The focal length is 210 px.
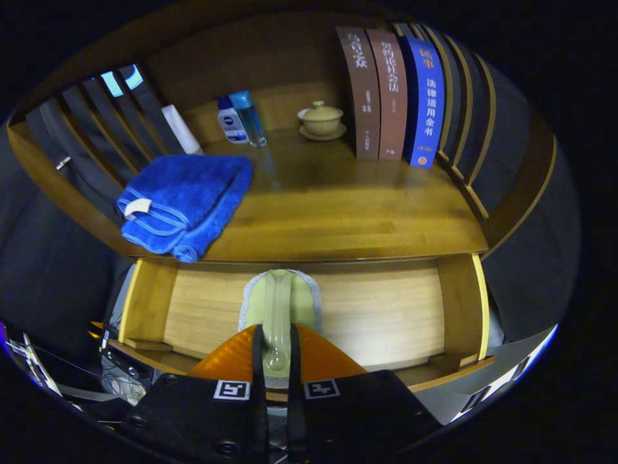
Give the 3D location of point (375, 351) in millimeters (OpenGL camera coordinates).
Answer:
(108, -200, -256)

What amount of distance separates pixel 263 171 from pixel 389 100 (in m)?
0.24

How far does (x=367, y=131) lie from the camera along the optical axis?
266 millimetres

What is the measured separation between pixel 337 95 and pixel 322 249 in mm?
352

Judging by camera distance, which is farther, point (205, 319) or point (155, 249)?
point (205, 319)

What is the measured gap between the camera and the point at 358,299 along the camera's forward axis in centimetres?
30.6

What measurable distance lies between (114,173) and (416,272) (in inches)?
21.08

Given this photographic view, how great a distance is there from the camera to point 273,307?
0.14m

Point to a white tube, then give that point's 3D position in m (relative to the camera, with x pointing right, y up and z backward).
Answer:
(181, 129), at (-0.249, 0.248, -0.324)

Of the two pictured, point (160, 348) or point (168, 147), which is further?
point (168, 147)

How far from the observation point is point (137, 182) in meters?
0.24

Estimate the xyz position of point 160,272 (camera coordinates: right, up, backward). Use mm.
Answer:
(-263, -82, -303)

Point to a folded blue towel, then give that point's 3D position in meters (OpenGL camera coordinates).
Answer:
(183, 203), at (-0.155, 0.043, -0.227)

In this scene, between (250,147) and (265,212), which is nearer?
(265,212)

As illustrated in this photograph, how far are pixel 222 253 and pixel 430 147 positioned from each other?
0.34 m

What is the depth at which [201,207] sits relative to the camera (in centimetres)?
23.4

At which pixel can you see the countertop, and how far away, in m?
(337, 206), 0.270 m

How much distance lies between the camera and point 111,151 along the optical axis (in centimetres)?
20.4

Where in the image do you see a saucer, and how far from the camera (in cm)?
(323, 136), 35.5 cm

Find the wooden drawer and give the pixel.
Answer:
(459,303)

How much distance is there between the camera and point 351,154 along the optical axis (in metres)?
0.34

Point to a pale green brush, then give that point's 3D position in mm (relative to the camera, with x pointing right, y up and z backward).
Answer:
(279, 303), at (-20, -59, -144)

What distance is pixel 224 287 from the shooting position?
33.4 cm
